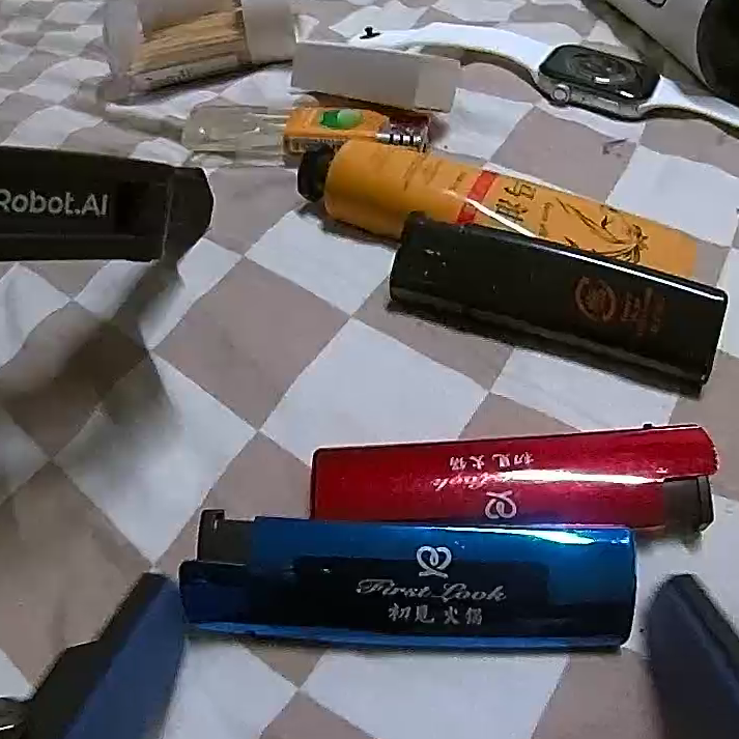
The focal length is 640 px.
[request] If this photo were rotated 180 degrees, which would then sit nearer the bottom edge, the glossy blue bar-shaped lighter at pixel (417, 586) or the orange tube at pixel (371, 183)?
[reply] The orange tube.
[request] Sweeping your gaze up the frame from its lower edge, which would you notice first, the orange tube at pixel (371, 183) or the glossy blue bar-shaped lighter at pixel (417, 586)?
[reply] The glossy blue bar-shaped lighter.
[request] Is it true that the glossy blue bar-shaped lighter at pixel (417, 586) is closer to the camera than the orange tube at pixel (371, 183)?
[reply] Yes.
